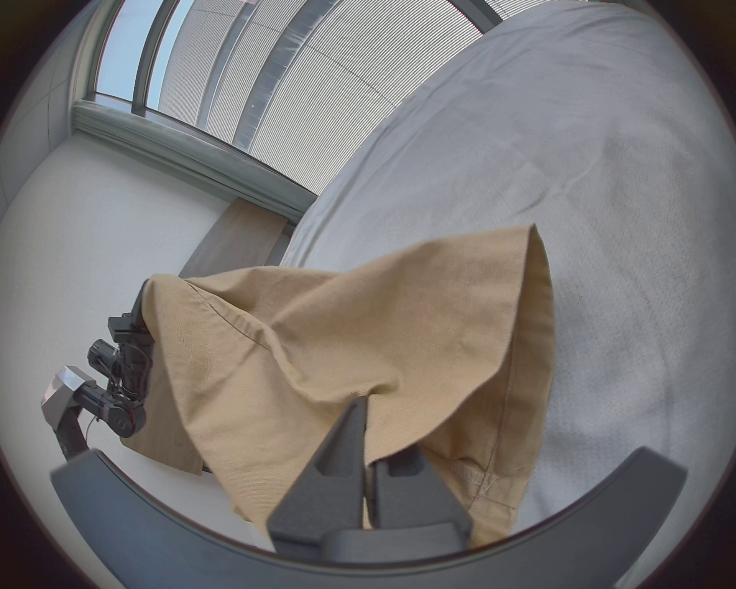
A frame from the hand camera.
As far as I can tell, pixel (232,169) is 91.7 cm from the camera.
The distance separating pixel (435,188) and pixel (288,157) is roughly 124.1 cm.
As far as I can tell, pixel (435,188) is 18.4 cm from the camera.
The camera is separated from pixel (431,161) by 21.1 cm.
The distance of pixel (442,123) from pixel (232,169) is about 124.3 cm.
The nearer to the camera, of pixel (442,123) and pixel (403,146), is pixel (442,123).
Measured from the camera, pixel (288,157) is 102.1 cm away.
As the crow flies, pixel (309,240) to pixel (431,161) is 50.8 cm.
